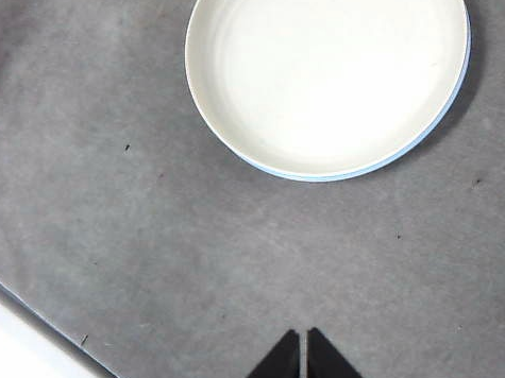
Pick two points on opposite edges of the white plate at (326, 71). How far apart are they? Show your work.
Physical span ~ 20.3 cm
Edge pixels: (187, 79), (463, 79)
Span in the image = 463 - 187 = 276 px
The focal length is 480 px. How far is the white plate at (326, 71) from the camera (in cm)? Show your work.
Depth = focal length * physical span / span in the image = 480 * 20.3 / 276 = 35.3 cm
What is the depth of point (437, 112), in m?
0.318
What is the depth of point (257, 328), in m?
0.341
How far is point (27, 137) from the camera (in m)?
0.428
